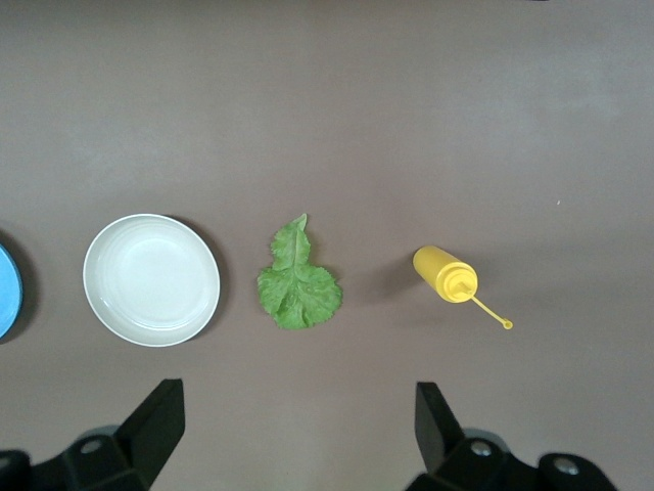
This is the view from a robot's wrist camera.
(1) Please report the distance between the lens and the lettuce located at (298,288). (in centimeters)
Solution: 57.8 centimeters
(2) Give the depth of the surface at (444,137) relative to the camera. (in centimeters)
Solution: 55.2 centimeters
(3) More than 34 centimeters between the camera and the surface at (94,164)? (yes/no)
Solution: Yes
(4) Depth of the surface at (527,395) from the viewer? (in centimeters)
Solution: 61.8 centimeters
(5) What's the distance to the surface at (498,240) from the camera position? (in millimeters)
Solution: 577 millimeters
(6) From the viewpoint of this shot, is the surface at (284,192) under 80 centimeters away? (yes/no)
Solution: Yes
